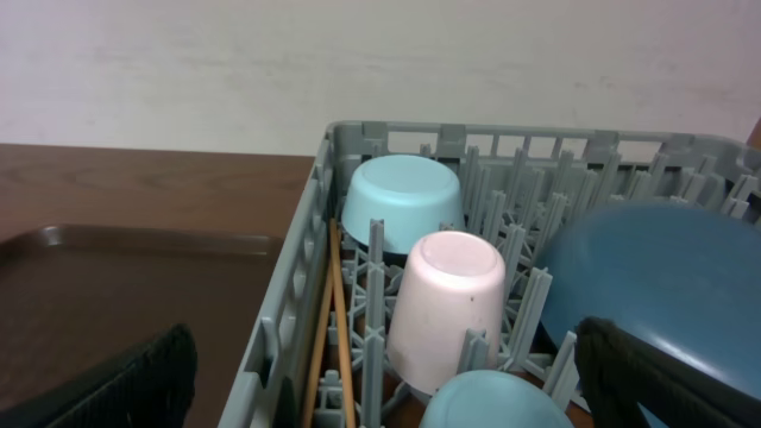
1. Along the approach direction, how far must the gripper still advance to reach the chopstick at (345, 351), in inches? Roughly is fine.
5 inches.
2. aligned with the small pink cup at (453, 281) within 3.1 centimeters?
No.
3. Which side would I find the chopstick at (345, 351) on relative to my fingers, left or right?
Left.
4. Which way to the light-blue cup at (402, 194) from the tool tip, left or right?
Right.
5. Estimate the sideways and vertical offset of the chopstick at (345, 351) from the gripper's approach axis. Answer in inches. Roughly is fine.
The sideways and vertical offset from the gripper's axis to the chopstick at (345, 351) is 1 inch to the left and 5 inches down.
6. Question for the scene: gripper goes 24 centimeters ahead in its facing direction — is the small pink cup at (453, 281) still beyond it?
No.
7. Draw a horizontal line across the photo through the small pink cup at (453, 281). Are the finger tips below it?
Yes.
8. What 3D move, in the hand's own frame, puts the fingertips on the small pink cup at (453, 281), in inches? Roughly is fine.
It's 2 inches to the right, 2 inches down and 4 inches forward.
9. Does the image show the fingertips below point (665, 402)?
No.
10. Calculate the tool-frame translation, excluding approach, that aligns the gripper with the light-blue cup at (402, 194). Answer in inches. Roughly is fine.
Right 1 inch and down 2 inches.
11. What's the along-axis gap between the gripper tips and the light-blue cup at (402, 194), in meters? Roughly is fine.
0.22 meters.
